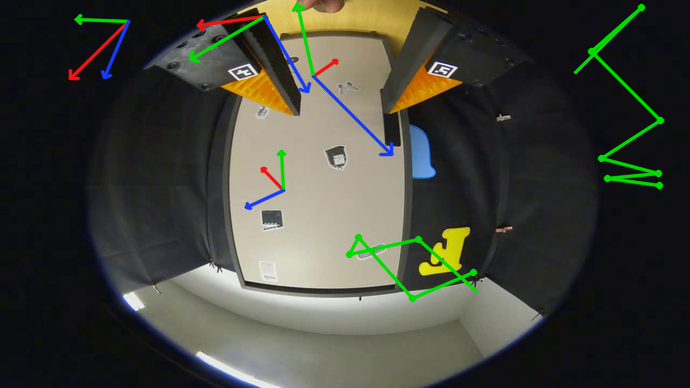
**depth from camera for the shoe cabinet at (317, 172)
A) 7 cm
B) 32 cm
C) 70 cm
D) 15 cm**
B

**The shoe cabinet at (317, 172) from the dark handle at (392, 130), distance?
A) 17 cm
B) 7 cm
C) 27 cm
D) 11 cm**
A

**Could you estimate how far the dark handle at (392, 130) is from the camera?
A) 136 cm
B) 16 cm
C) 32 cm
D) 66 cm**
C

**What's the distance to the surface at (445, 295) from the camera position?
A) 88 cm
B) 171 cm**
A

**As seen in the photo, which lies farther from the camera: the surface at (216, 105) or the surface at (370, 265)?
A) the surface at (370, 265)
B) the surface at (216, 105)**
B

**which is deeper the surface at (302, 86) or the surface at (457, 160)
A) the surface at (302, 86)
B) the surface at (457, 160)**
B

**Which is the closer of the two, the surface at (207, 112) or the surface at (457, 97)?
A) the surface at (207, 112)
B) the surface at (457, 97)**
B

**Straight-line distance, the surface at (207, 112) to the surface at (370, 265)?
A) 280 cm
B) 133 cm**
B

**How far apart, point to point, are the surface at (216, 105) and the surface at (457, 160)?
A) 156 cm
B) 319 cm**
A

